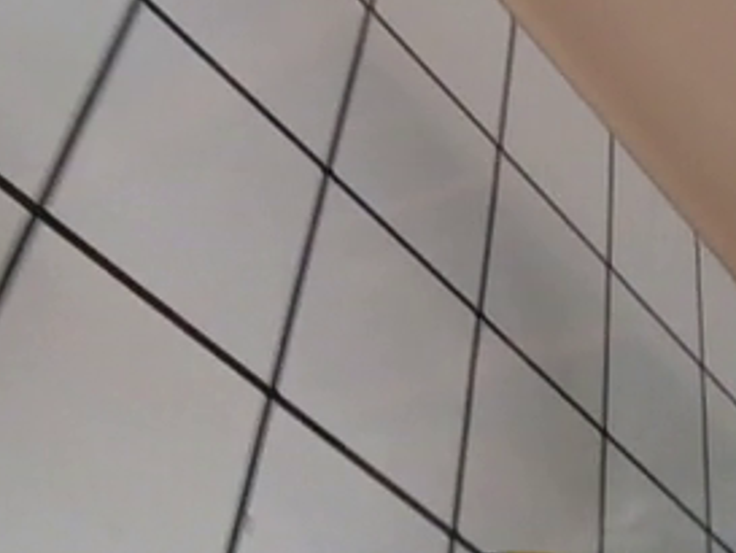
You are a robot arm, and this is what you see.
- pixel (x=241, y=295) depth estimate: 349 mm
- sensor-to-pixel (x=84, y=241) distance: 303 mm
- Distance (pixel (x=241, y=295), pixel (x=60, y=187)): 74 mm
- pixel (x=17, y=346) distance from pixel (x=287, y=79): 172 mm
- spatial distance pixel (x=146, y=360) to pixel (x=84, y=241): 39 mm
